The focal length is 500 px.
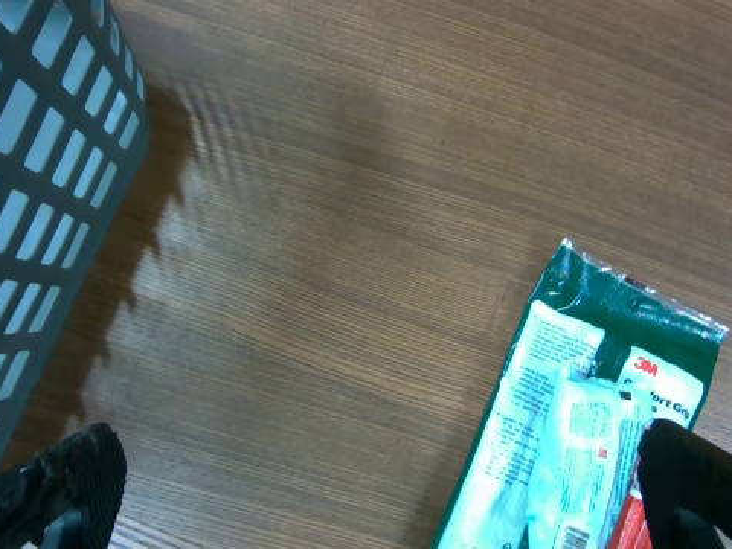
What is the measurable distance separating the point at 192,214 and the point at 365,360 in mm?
148

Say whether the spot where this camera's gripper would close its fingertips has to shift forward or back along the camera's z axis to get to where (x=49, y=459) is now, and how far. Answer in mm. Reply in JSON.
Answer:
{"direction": "back", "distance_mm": 18}

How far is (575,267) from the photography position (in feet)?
1.08

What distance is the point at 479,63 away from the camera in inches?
14.00

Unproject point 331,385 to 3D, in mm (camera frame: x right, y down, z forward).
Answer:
(-22, 71, 318)

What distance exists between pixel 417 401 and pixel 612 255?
0.17 metres

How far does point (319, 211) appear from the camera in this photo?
0.33 meters

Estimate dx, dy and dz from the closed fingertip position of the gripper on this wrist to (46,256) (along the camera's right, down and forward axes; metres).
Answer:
(-0.156, -0.042, 0.147)

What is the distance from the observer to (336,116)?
0.34 m

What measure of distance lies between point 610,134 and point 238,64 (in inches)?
10.65

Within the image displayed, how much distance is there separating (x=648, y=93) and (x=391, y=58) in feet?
0.64

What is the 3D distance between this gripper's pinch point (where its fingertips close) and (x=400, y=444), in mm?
234

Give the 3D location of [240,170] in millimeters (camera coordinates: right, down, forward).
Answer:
(-84, -70, 334)

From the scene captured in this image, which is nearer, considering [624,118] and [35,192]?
[35,192]

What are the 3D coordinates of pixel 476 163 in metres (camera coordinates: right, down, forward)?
(0.078, -0.078, 0.345)

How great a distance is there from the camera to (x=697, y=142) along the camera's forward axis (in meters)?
0.36

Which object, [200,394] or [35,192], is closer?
[35,192]

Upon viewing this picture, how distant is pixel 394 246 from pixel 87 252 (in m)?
0.19

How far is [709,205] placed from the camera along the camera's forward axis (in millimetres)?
352

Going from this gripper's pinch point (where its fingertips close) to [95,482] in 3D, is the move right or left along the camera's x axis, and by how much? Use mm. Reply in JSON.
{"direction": "left", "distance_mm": 48}

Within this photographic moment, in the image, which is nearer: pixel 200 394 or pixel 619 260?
pixel 200 394

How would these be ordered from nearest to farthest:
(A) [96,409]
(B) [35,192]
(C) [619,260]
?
(B) [35,192] < (A) [96,409] < (C) [619,260]

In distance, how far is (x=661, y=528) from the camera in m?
0.08

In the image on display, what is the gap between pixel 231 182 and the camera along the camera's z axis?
0.33 m

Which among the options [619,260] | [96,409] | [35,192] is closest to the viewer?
[35,192]

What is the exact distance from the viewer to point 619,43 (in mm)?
365

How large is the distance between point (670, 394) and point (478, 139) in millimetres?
214
